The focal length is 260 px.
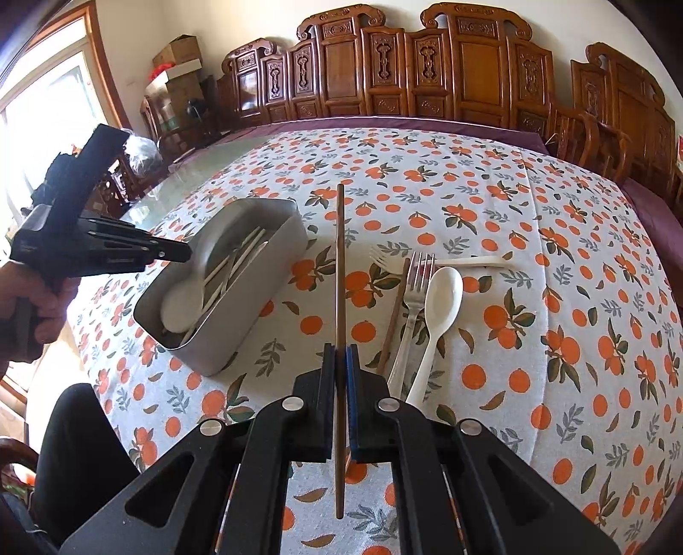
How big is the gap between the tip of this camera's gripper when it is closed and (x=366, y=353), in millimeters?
87

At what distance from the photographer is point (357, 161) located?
460 millimetres

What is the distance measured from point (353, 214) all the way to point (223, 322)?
21.9cm

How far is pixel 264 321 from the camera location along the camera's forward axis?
252 millimetres

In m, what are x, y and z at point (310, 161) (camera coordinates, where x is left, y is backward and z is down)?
(0.060, -0.499, -0.262)

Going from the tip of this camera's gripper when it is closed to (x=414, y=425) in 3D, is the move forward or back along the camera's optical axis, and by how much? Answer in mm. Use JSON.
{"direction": "back", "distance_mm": 62}

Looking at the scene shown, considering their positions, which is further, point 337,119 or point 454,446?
point 337,119

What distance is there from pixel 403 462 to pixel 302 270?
0.822 ft

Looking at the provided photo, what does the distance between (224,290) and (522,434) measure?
12.73 inches

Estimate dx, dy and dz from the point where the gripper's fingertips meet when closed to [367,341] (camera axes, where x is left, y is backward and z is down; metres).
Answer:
(-0.022, -0.089, 0.008)

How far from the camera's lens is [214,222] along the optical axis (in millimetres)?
307

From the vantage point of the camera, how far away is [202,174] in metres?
0.628

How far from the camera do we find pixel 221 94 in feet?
4.683

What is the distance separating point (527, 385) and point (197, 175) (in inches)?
33.38

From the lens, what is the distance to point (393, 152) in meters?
0.467

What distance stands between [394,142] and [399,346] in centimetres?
48.0

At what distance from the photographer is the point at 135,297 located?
323 mm

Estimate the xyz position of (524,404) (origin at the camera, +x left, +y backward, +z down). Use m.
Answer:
(-0.144, -0.153, 0.090)

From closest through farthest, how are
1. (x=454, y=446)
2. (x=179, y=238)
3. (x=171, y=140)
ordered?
(x=454, y=446) → (x=179, y=238) → (x=171, y=140)

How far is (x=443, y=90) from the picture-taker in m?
0.876

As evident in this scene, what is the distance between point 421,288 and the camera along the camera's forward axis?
0.791 feet

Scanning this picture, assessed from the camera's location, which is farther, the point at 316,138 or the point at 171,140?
the point at 171,140

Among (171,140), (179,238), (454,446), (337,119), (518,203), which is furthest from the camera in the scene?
(171,140)

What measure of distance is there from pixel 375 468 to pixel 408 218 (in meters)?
0.277

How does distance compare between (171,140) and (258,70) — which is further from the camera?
(171,140)

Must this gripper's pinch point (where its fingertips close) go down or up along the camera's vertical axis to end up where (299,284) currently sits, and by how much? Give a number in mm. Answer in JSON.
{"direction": "up", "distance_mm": 40}

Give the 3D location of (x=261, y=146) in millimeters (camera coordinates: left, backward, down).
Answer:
(233, -671, -417)
